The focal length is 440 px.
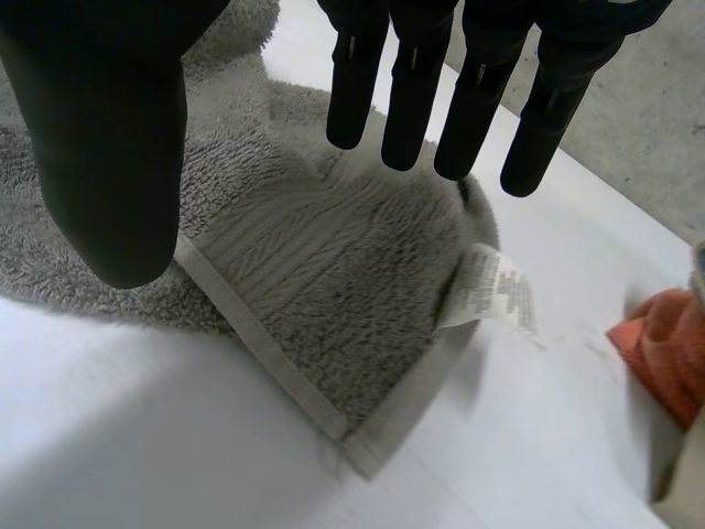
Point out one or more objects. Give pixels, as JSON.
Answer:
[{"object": "white label", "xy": [496, 291]}]

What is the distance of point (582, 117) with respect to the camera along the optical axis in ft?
1.795
